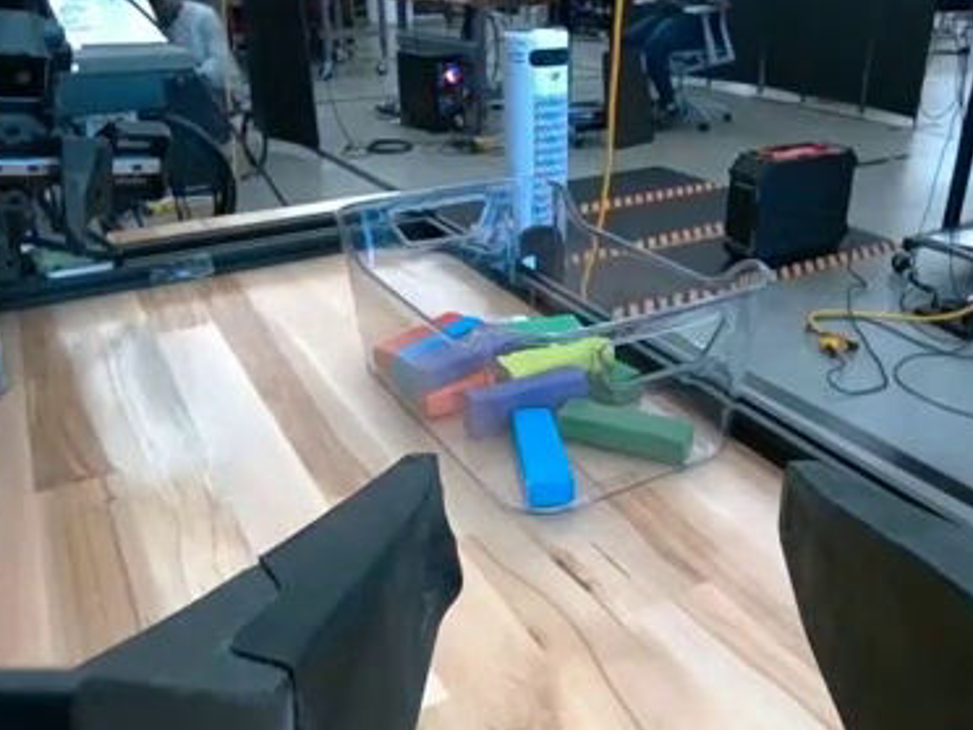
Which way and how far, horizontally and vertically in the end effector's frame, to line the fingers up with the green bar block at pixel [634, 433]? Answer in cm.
Move the gripper 4.0 cm right and 16.0 cm down.

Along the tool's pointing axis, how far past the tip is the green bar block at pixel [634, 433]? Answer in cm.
Estimated 33.7 cm.

